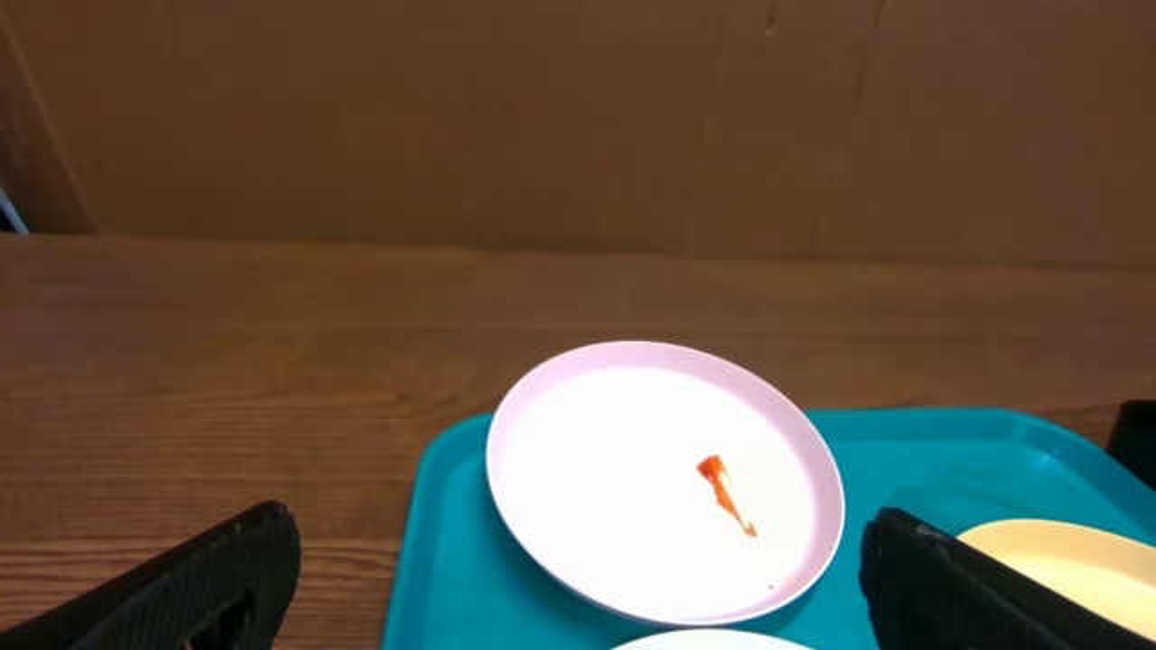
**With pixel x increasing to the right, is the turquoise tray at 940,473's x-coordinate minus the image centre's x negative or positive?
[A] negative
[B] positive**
[B]

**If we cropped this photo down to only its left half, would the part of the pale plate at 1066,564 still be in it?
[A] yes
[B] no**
[B]

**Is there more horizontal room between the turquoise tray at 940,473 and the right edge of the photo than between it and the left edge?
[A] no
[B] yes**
[A]

